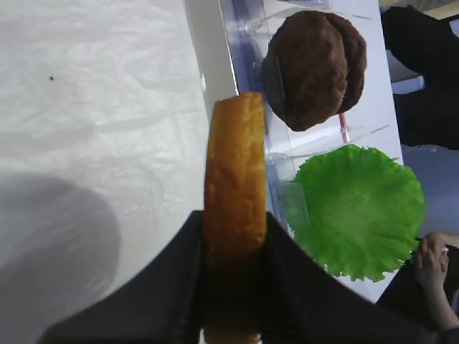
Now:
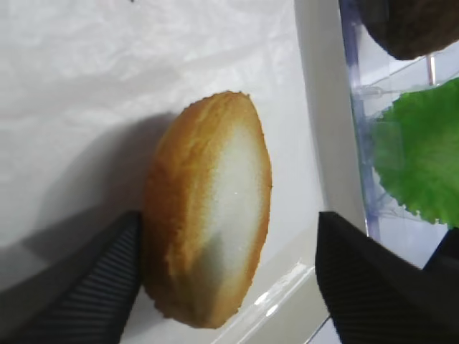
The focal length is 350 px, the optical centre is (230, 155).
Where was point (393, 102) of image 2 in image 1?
[299, 167]
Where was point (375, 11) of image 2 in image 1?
[274, 93]
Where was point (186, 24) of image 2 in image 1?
[99, 96]
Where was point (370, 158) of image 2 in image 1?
[284, 215]
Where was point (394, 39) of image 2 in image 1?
[289, 115]
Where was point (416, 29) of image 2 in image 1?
[302, 107]
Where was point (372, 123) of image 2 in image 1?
[284, 185]
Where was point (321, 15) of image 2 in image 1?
[224, 94]
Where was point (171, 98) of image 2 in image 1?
[81, 154]
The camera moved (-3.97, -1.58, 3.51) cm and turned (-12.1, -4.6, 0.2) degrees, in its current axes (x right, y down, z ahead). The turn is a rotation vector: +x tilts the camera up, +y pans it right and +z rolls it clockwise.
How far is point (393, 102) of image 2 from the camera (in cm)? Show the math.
Same point in image 1: (299, 167)
Lens distortion: small
Without the rotation = (299, 167) rotated by (12.1, 4.6, -0.2) degrees = (330, 92)
Disparity in x = 330 − 393 = -63 px
Pixels from centre = 330 − 230 = 100 px
Depth = (focal length × move right − pixels from centre × move ahead) / disparity = (350 × (-3.97) − 100 × 3.51) / (-63) = (-1389.5 − 351) / (-63) = -1740.5 / (-63) = 27.6 cm
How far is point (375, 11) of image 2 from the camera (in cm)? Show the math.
Same point in image 1: (274, 93)
Lens distortion: small
Without the rotation = (274, 93) rotated by (12.1, 4.6, -0.2) degrees = (306, 11)
Disparity in x = 306 − 375 = -69 px
Pixels from centre = 306 − 230 = 76 px
Depth = (focal length × move right − pixels from centre × move ahead) / disparity = (350 × (-3.97) − 76 × 3.51) / (-69) = (-1389.5 − 266.76) / (-69) = -1656.26 / (-69) = 24.0 cm
